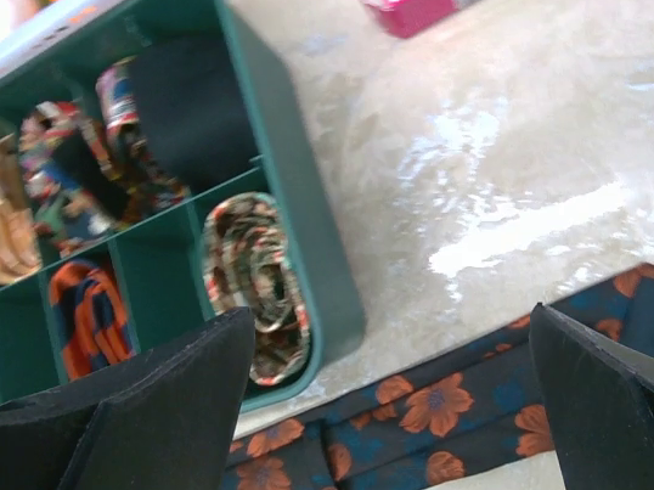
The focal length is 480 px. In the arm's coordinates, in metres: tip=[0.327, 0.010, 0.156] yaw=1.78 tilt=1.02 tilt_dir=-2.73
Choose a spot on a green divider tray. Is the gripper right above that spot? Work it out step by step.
Green divider tray: at (156, 257)
Where the gripper would land: (467, 314)
Gap right in the image ≈ -0.191 m
Gap up in the image ≈ 0.036 m
Image right, in the arm's axes = (cos(yaw), sin(yaw)) = (cos(1.78), sin(1.78)) = (-0.208, 0.978)
Image up, in the arm's axes = (-sin(yaw), cos(yaw)) = (-0.978, -0.208)
Move = gap right * image right + gap up * image up = -0.191 * (-0.208, 0.978) + 0.036 * (-0.978, -0.208) = (0.005, -0.194) m
New position = tip + move = (0.327, 0.010) + (0.005, -0.194) = (0.332, -0.184) m
Length of the move = sqrt(0.005^2 + (-0.194)^2) = 0.194 m
Lined up (within 0.02 m)? 0.194 >= 0.02, so no
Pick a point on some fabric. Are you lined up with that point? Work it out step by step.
Fabric: at (247, 270)
Where the gripper would land: (467, 314)
Gap right in the image ≈ -0.113 m
Gap up in the image ≈ 0.024 m
Image right, in the arm's axes = (cos(yaw), sin(yaw)) = (cos(1.78), sin(1.78)) = (-0.208, 0.978)
Image up, in the arm's axes = (-sin(yaw), cos(yaw)) = (-0.978, -0.208)
Move = gap right * image right + gap up * image up = -0.113 * (-0.208, 0.978) + 0.024 * (-0.978, -0.208) = (0.000, -0.116) m
New position = tip + move = (0.327, 0.010) + (0.000, -0.116) = (0.327, -0.106) m
Length of the move = sqrt(0.000^2 + (-0.116)^2) = 0.116 m
Lined up (within 0.02 m)? 0.116 >= 0.02, so no
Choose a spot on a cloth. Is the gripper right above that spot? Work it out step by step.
Cloth: at (85, 300)
Where the gripper would land: (467, 314)
Gap right in the image ≈ -0.233 m
Gap up in the image ≈ 0.009 m
Image right, in the arm's axes = (cos(yaw), sin(yaw)) = (cos(1.78), sin(1.78)) = (-0.208, 0.978)
Image up, in the arm's axes = (-sin(yaw), cos(yaw)) = (-0.978, -0.208)
Move = gap right * image right + gap up * image up = -0.233 * (-0.208, 0.978) + 0.009 * (-0.978, -0.208) = (0.040, -0.230) m
New position = tip + move = (0.327, 0.010) + (0.040, -0.230) = (0.367, -0.220) m
Length of the move = sqrt(0.040^2 + (-0.230)^2) = 0.233 m
Lined up (within 0.02 m)? 0.233 >= 0.02, so no
